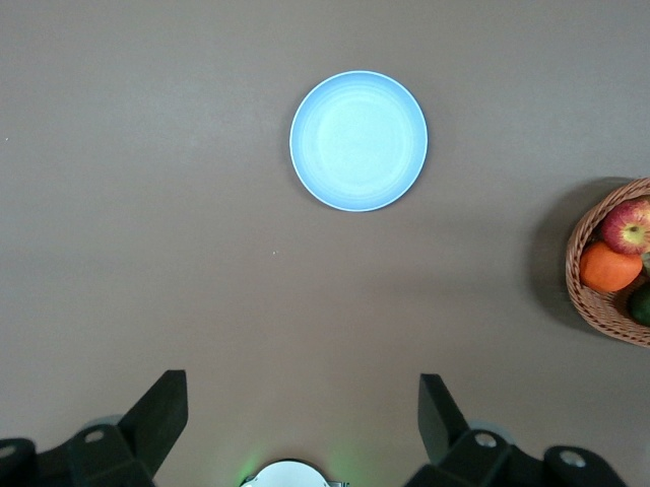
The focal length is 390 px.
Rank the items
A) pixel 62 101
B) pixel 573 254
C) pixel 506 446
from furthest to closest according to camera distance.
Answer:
pixel 62 101, pixel 573 254, pixel 506 446

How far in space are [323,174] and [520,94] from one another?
310mm

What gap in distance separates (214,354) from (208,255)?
0.575 ft

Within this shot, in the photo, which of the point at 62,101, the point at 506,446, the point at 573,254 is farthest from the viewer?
the point at 62,101

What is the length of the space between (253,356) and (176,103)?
424 mm

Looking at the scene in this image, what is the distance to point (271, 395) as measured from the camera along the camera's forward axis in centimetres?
68.6

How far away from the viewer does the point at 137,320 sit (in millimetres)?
666

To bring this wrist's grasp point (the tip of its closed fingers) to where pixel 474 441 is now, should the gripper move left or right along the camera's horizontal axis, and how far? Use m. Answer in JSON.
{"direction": "right", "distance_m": 0.049}

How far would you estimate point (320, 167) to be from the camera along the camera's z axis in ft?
1.945

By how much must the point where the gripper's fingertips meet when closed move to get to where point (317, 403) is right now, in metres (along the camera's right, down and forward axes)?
(-0.009, 0.209, 0.521)

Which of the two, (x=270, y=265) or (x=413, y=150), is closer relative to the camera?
(x=413, y=150)

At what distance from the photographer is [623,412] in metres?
0.668

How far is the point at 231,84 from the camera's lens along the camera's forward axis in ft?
1.908

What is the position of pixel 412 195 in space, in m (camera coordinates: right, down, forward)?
(0.130, -0.081, 0.606)

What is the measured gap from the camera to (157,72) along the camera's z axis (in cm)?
58.2

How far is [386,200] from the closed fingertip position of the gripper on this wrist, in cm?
45.6

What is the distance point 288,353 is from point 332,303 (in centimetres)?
11.7

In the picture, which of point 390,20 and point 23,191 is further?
point 23,191

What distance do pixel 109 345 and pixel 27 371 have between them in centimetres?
16.3

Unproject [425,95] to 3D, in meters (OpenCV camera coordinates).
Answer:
(0.142, -0.223, 0.575)

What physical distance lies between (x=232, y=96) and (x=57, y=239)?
1.224 ft

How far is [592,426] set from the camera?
2.215ft

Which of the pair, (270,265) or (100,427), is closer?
(100,427)

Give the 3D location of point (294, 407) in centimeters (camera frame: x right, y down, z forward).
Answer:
(-6.0, 28.0, 68.9)

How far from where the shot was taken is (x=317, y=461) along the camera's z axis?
70.8cm

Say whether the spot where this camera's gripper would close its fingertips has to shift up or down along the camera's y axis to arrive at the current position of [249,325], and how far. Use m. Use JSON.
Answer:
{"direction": "down", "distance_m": 0.067}

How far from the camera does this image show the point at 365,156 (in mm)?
590
